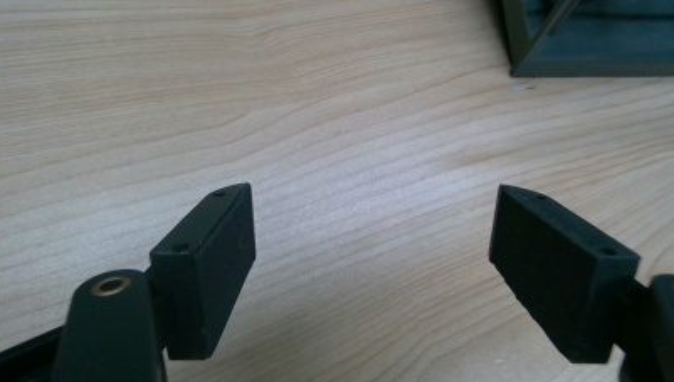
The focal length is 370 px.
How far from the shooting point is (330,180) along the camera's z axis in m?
0.153

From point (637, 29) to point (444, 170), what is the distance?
16.1 cm

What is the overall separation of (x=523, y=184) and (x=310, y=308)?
114 mm

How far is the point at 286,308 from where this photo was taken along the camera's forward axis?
5.02 inches

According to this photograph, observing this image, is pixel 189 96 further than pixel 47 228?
Yes

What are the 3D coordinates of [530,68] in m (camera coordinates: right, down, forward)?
(0.107, -0.068, 0.200)

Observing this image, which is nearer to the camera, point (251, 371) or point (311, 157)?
point (251, 371)

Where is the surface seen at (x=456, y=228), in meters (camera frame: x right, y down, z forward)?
(0.050, 0.016, 0.153)

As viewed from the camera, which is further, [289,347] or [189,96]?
[189,96]

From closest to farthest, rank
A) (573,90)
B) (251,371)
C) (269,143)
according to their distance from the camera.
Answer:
1. (251,371)
2. (269,143)
3. (573,90)

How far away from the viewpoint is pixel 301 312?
0.419 feet

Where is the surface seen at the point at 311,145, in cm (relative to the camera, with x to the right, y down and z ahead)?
(-1.1, -2.0, 16.0)

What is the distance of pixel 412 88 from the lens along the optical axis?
187 mm

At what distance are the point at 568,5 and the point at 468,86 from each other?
0.204 feet

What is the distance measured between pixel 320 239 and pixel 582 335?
90 millimetres

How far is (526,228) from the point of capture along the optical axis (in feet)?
0.275

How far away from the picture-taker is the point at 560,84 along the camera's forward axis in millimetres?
208

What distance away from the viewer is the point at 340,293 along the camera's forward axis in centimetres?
13.3

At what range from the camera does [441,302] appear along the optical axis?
0.137 metres

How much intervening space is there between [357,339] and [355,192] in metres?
0.057

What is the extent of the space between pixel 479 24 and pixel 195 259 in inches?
8.83

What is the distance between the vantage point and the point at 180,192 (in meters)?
0.140

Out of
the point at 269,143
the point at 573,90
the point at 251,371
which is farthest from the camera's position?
the point at 573,90
